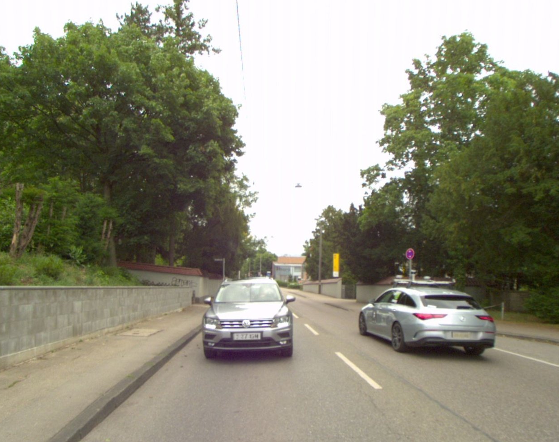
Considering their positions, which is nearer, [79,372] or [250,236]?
[79,372]

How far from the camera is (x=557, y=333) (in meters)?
13.9

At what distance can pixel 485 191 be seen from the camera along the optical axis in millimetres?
18268

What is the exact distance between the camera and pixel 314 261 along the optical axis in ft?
218

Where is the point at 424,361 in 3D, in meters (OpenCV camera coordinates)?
(2.58, 2.53, 7.19)

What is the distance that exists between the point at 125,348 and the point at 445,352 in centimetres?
661

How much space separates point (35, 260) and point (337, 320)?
11770 millimetres

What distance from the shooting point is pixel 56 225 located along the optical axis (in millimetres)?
12941

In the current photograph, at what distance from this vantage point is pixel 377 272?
2889 centimetres

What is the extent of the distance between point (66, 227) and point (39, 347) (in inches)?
279

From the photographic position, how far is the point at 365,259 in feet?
99.9

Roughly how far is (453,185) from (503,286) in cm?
1438

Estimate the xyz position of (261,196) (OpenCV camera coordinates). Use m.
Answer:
(-1.90, -2.27, 42.12)

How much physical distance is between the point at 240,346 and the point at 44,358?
3612mm

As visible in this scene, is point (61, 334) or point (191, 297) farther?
point (191, 297)

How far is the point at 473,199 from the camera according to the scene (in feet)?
55.6

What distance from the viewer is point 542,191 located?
15.2m

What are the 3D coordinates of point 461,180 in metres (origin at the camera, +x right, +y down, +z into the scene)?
(6.78, -1.41, 16.32)

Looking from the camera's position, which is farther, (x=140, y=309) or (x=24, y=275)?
(x=140, y=309)

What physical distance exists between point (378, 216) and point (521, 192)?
11.3 meters

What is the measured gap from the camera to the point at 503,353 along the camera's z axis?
6676 millimetres

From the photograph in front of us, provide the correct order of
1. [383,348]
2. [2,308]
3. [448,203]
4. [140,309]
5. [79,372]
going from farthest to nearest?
[448,203]
[140,309]
[383,348]
[79,372]
[2,308]

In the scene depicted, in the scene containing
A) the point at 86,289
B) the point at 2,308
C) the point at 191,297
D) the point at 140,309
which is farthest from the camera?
the point at 191,297
